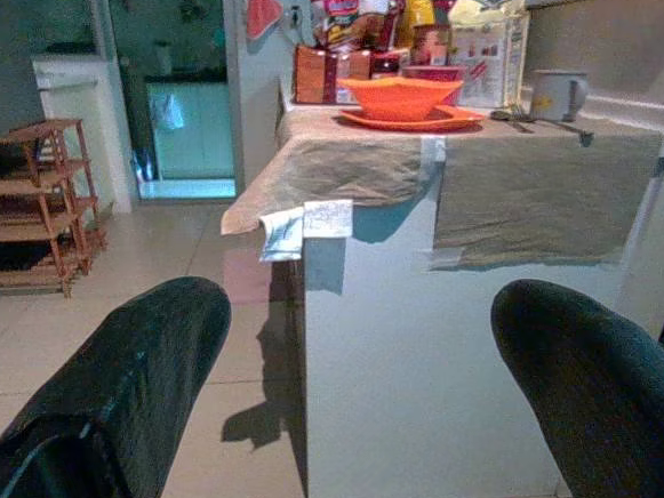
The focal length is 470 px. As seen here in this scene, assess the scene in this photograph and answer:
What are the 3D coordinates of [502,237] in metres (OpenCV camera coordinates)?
(0.252, -0.018, 0.691)

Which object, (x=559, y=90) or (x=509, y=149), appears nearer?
(x=509, y=149)

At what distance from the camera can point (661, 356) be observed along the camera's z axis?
2.66 inches

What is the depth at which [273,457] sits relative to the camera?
1008 millimetres

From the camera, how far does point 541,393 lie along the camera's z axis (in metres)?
0.087

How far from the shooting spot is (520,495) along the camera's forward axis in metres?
0.943

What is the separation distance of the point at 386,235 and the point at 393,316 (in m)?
0.140

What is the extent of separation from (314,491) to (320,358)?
1.015ft

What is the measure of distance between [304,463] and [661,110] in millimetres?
919

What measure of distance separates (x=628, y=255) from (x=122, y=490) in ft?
2.769

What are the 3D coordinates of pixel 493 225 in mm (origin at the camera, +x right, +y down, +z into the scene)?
(235, -34, 682)

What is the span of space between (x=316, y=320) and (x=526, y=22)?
70.6cm

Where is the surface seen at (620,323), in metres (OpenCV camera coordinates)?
(0.046, 0.012, 0.075)

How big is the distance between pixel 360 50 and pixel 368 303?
55.5 cm

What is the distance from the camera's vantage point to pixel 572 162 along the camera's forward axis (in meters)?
0.652

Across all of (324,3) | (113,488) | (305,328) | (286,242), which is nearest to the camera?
(113,488)

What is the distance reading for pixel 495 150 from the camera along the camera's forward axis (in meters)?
0.631

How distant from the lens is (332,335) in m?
0.731

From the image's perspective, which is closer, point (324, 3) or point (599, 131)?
point (599, 131)

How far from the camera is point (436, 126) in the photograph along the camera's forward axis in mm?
629

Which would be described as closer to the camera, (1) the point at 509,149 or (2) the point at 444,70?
(1) the point at 509,149

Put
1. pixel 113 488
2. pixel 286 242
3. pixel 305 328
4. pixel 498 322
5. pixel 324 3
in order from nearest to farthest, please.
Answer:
1. pixel 113 488
2. pixel 498 322
3. pixel 286 242
4. pixel 305 328
5. pixel 324 3

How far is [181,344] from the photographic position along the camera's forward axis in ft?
0.259
